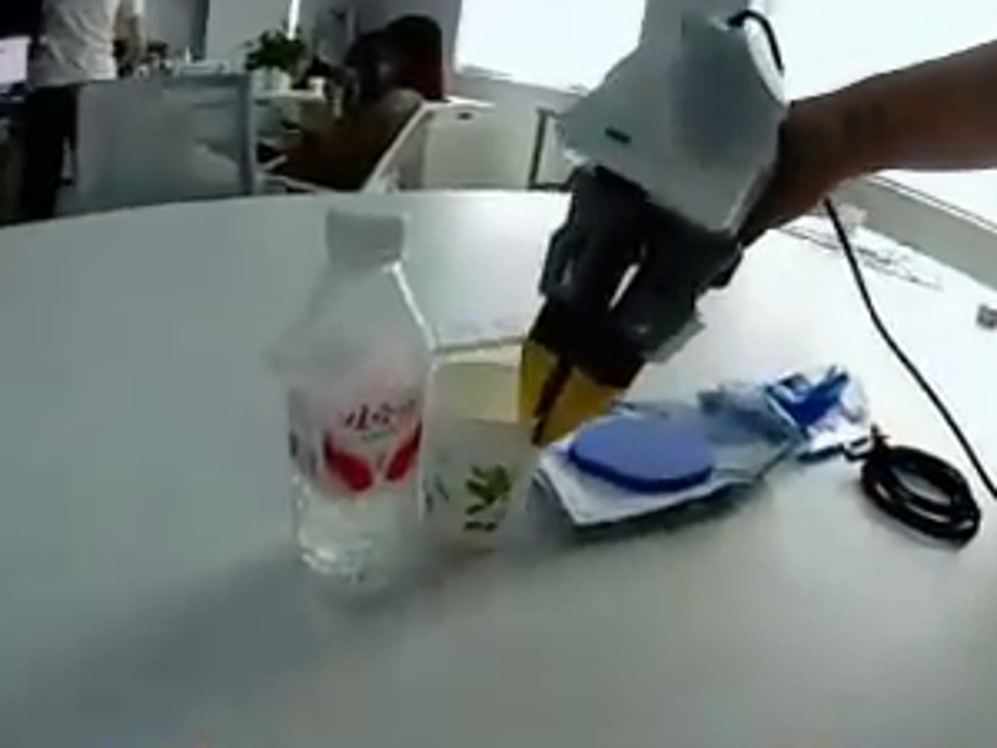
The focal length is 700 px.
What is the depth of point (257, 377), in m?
0.496
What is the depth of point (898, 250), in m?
1.668
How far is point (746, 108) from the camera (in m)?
0.219
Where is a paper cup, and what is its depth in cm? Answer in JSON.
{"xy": [480, 453], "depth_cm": 33.7}
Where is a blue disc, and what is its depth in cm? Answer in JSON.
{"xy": [643, 453], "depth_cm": 46.5}
